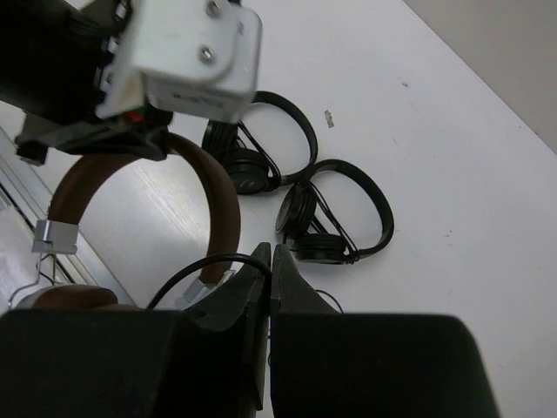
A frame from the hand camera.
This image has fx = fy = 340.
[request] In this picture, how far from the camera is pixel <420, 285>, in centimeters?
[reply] 49.4 cm, roughly.
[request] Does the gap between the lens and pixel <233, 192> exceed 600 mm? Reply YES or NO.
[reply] NO
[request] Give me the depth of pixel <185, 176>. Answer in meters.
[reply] Around 0.475 m.
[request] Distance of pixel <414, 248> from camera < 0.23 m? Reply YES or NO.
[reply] NO
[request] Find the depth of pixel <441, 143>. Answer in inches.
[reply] I'd estimate 22.7 in.
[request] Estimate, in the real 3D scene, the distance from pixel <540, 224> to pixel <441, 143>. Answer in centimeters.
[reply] That's roughly 21.2 cm.
